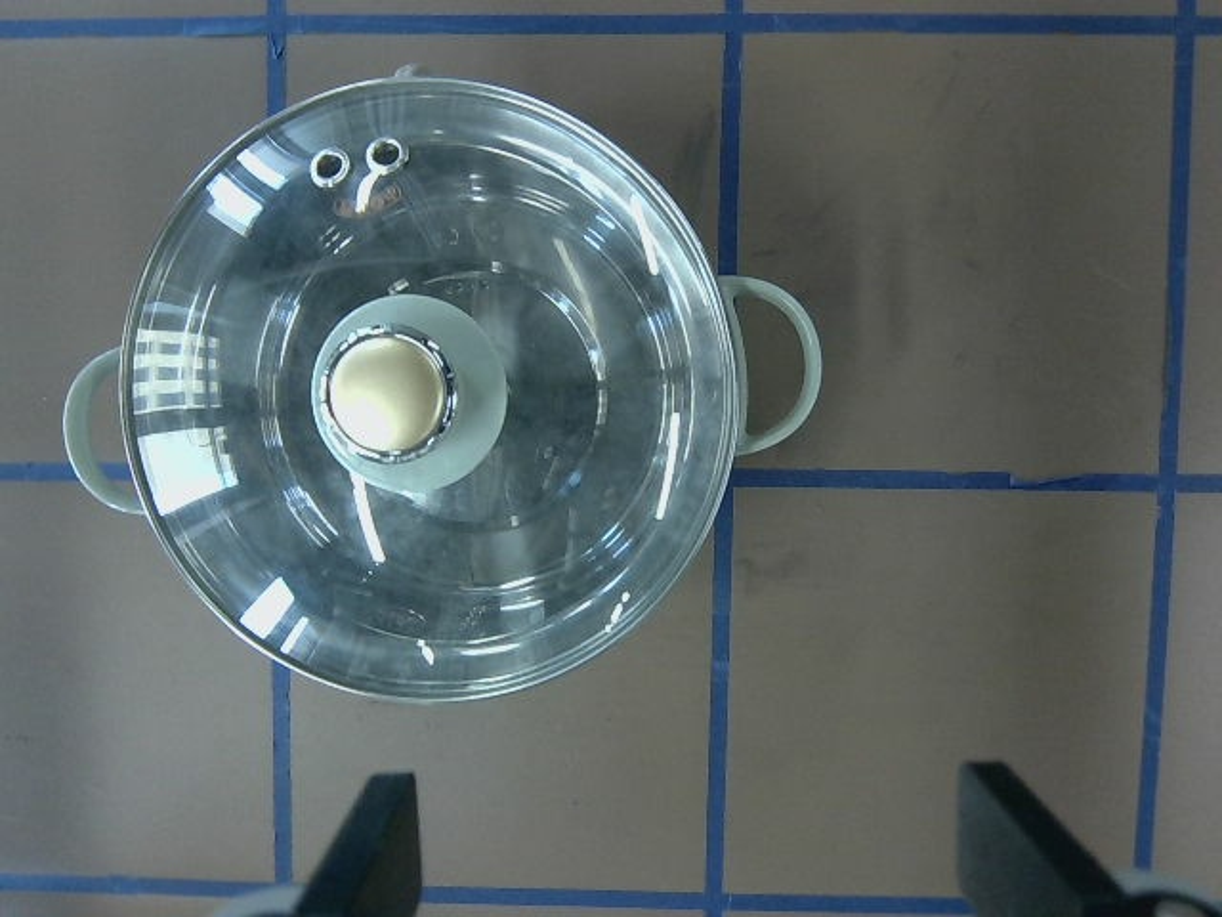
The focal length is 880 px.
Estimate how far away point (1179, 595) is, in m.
0.47
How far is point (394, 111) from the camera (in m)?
0.34
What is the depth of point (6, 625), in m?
0.49
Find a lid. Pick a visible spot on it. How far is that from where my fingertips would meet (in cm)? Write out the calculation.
Where the fingertips would meet: pixel (682, 784), depth ≈ 16.0 cm
Lid: pixel (430, 409), depth ≈ 28.3 cm
Forward = object depth − fingertip depth = 28.3 − 16.0 = 12.3 cm
Right of the fingertips ≈ -7.2 cm
Down from the fingertips ≈ -7.4 cm
Distance = √(forward² + right² + down²) = √(12.3² + (-7.2)² + (-7.4)²) = 16.1 cm
